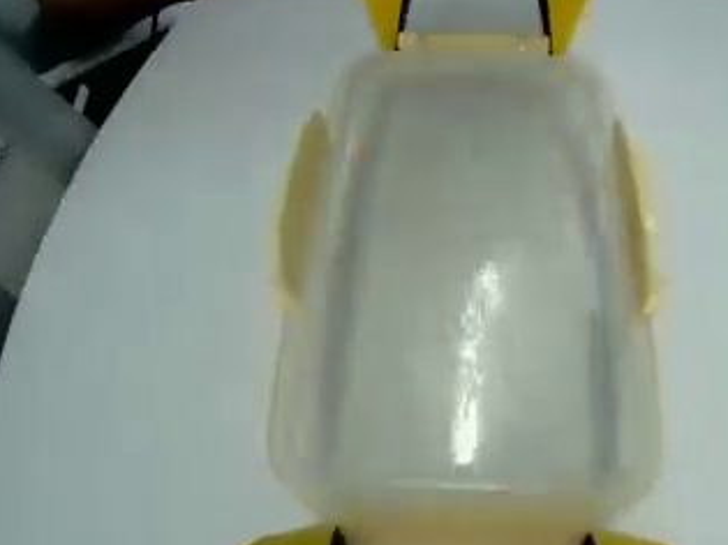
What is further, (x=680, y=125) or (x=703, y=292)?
(x=680, y=125)

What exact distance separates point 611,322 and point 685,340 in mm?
56

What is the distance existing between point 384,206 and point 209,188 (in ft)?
0.37

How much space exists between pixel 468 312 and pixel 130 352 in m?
0.15

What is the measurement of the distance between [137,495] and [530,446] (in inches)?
6.09

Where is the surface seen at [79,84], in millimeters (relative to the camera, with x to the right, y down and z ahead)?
(-378, -246, 525)

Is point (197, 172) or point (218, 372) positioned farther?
point (197, 172)

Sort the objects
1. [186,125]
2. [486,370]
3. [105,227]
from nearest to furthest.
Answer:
[486,370]
[105,227]
[186,125]

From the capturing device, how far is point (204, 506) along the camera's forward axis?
0.538ft

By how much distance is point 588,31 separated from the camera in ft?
0.83

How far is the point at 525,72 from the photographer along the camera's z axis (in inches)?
7.43

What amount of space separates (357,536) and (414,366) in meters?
0.05

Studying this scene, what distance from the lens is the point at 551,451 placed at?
4.59 inches

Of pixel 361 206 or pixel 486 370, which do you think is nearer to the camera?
pixel 486 370

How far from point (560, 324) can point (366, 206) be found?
76mm

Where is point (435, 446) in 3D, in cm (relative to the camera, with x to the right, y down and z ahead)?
(1.8, 4.6, 12.3)

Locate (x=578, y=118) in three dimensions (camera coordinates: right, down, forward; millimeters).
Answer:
(84, -64, 177)

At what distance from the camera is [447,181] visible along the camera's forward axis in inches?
6.56

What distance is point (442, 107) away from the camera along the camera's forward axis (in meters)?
0.19

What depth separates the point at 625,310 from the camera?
13.4 cm

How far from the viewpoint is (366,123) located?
189 mm

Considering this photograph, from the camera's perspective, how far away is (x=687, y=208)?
184mm

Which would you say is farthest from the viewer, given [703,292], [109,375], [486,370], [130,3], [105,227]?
[130,3]
